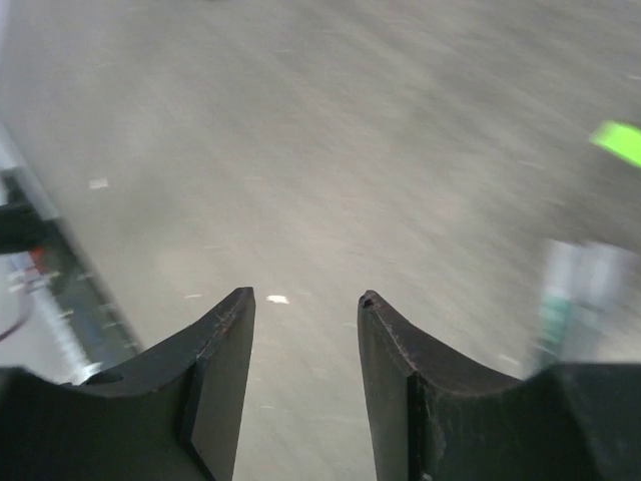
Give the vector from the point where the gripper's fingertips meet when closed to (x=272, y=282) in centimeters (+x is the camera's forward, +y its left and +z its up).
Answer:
(19.6, 3.2, -1.3)

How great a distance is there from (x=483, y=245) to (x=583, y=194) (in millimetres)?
55

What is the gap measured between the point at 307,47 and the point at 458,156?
0.13m

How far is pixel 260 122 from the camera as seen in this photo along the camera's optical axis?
0.33 meters

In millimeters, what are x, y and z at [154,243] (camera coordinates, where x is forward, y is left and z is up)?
(436, 168, -3)

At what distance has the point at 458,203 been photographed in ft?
0.83

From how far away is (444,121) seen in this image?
25.2 centimetres

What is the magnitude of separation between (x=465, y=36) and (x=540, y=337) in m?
0.17

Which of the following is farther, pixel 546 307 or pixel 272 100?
pixel 272 100

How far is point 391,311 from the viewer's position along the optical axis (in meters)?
0.12

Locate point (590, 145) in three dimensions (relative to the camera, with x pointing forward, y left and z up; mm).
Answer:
(212, -131, 46)

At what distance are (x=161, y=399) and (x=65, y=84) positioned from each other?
569mm

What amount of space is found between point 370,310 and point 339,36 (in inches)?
8.81

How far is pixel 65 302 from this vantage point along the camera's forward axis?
564 mm

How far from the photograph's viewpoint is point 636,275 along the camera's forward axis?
0.21 metres

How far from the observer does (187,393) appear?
0.235 ft

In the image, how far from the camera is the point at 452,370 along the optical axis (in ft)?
0.26

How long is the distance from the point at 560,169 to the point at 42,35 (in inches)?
23.59

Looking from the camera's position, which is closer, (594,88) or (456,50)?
(594,88)

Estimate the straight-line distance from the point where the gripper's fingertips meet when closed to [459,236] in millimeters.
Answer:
138

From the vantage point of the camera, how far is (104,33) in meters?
0.45

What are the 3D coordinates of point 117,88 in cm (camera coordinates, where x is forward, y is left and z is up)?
(44.2, 21.0, 15.7)

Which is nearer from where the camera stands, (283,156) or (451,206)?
(451,206)

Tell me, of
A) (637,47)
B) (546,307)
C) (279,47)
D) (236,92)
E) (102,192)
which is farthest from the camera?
(102,192)

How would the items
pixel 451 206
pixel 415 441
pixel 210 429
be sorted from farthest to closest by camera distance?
pixel 451 206 > pixel 210 429 > pixel 415 441

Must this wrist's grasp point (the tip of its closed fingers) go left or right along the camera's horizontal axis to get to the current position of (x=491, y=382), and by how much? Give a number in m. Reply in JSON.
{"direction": "right", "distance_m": 0.035}

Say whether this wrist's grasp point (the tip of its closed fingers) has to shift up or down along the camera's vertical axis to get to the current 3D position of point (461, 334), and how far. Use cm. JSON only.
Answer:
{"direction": "down", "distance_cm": 3.6}
